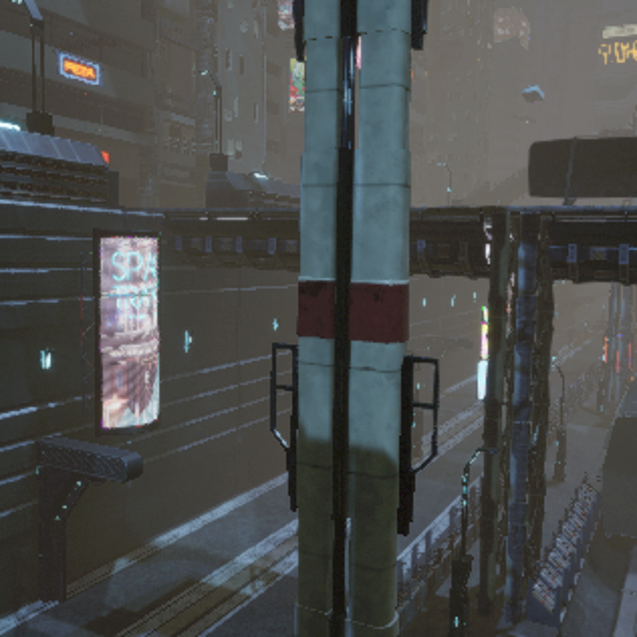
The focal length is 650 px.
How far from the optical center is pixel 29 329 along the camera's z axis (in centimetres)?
2042

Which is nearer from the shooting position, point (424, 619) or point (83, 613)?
point (424, 619)

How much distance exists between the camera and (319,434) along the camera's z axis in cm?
1269

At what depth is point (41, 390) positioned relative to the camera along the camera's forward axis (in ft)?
68.6

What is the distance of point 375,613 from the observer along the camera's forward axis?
1239 cm

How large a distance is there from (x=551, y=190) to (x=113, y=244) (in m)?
15.1

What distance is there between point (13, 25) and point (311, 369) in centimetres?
2547

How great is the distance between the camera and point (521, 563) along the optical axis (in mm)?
18285

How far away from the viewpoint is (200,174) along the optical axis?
41.3m

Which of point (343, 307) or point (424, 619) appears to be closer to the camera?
point (343, 307)

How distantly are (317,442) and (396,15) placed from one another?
802 cm

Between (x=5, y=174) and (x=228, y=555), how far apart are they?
14239 millimetres

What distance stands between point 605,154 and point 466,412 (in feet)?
84.1

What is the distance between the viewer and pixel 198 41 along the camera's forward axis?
40.3 meters

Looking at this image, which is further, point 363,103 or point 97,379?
point 97,379

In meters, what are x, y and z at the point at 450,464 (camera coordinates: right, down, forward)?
(6.96, 7.54, 32.79)

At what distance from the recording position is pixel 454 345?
4474 cm

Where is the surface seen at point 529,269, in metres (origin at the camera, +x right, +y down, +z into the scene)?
(5.97, -1.39, 17.43)

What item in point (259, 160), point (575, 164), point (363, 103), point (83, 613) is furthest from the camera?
point (259, 160)

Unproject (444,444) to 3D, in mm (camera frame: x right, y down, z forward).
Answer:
(7363, 7196, 36361)

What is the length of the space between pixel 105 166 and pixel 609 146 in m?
17.1

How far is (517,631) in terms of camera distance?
59.5ft

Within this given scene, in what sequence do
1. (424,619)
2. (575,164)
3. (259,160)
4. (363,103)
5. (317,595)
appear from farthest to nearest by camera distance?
(259,160) > (575,164) > (424,619) > (317,595) > (363,103)
